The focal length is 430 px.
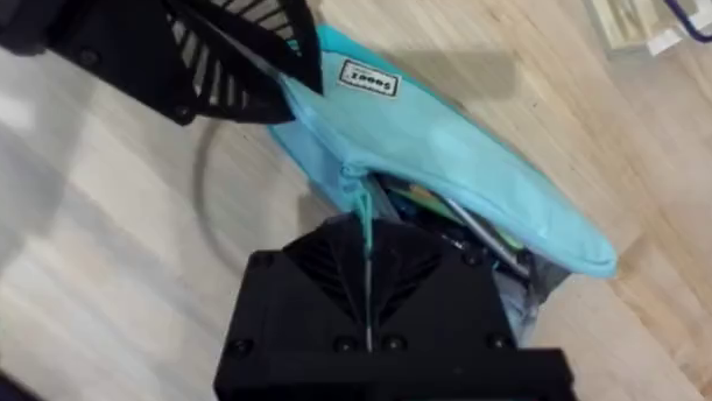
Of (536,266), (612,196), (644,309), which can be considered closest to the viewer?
(536,266)

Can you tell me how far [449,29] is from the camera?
0.907 feet

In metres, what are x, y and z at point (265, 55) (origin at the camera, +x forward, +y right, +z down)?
(0.195, -0.042, -0.066)

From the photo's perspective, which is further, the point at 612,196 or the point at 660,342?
the point at 660,342

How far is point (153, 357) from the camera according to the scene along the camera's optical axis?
0.33 meters

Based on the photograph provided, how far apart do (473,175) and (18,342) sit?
34.3cm

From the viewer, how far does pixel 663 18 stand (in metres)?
0.24

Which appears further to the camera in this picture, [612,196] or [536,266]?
[612,196]

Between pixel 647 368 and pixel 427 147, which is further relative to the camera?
pixel 647 368

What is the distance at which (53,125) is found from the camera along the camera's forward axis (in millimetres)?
280

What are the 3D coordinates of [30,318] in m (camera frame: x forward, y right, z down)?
(0.313, -0.234, 0.085)

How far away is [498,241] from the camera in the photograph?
0.807 ft

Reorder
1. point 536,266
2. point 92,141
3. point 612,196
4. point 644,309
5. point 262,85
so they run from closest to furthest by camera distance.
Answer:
point 262,85 → point 536,266 → point 92,141 → point 612,196 → point 644,309

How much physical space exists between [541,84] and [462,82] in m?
0.06

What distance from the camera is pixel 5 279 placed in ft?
1.00

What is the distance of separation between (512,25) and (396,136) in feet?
0.43

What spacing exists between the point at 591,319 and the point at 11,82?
0.44 meters

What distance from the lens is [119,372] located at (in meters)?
0.33

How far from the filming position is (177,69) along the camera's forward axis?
0.16 metres

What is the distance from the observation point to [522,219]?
0.21 metres

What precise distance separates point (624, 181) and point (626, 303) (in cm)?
10.0

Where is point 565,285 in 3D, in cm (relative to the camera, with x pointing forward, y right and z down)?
(32.5, 16.1, 6.5)

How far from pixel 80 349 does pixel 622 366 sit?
424 mm
